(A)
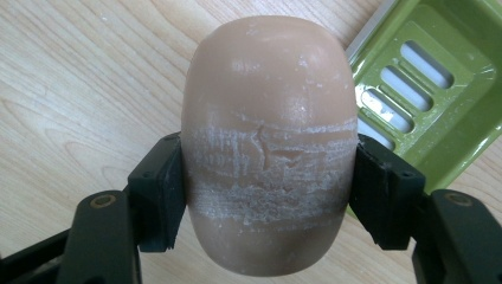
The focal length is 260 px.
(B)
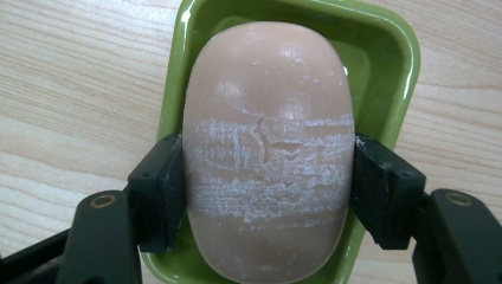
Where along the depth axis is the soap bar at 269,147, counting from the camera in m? 0.072m.
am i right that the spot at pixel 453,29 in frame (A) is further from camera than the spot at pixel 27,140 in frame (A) No.
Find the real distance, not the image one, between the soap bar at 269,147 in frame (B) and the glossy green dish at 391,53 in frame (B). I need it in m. 0.069m.
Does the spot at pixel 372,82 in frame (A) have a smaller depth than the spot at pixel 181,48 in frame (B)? No.
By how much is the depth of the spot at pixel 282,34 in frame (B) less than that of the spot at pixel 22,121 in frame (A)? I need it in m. 0.101m.
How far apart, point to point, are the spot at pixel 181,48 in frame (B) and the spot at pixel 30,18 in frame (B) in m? 0.095m.
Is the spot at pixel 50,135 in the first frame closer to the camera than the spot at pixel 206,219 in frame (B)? No.
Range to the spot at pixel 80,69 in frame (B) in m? 0.129m.
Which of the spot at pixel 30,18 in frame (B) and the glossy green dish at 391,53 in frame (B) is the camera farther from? The spot at pixel 30,18 in frame (B).
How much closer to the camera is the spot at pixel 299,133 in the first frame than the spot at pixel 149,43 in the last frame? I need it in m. 0.058m.
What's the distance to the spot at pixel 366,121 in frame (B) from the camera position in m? 0.117m.
